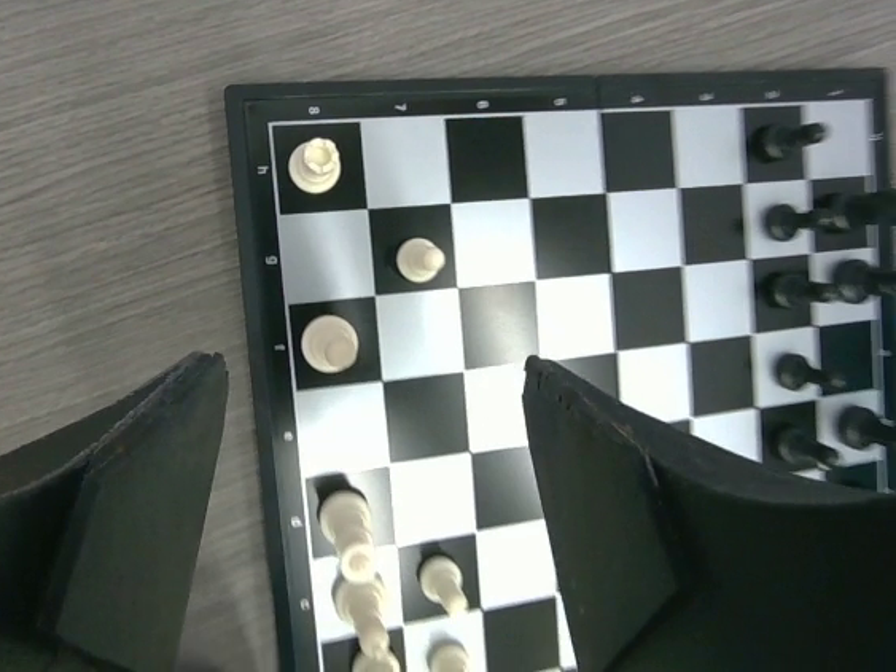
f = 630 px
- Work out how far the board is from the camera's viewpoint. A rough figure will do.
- approximately 24 centimeters
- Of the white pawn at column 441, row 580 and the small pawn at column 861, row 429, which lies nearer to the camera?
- the white pawn
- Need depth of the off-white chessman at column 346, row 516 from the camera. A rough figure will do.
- approximately 22 centimeters
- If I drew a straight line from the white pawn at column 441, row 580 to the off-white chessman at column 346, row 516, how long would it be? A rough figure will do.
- approximately 5 centimeters
